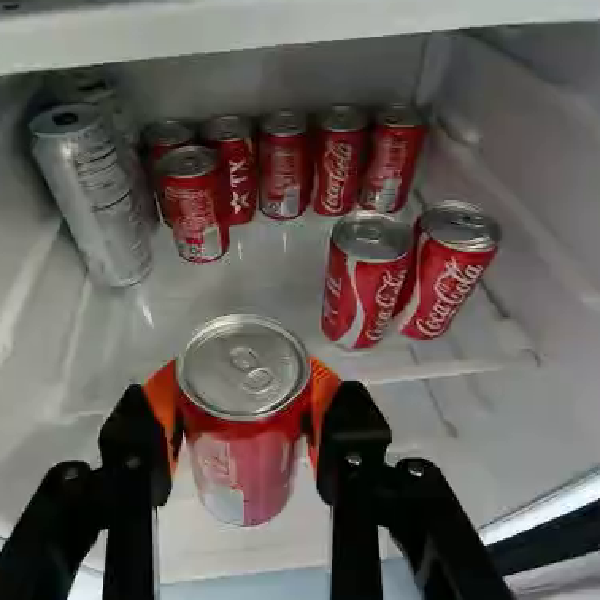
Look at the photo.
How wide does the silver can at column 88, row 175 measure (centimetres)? 6 cm.
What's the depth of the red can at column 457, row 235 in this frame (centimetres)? 25 cm.
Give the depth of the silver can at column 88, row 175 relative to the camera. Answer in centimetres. 29 cm.
